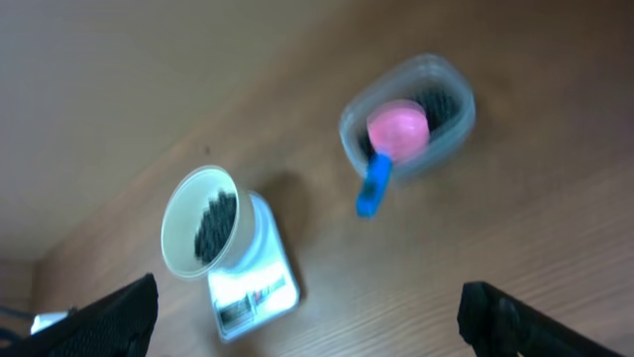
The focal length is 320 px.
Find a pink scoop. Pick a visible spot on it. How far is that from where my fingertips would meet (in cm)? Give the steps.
Where the fingertips would meet: pixel (313, 296), depth ≈ 9.5 cm
Pink scoop: pixel (397, 122), depth ≈ 42.8 cm
Forward = object depth - fingertip depth = 42.8 - 9.5 = 33.3 cm
Right of the fingertips ≈ 11.2 cm
Down from the fingertips ≈ -10.9 cm
Straight-line distance = √(forward² + right² + down²) = √(33.3² + 11.2² + (-10.9)²) = 36.8 cm
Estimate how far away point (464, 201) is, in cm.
40.0
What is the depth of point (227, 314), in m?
0.504
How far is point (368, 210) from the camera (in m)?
0.355
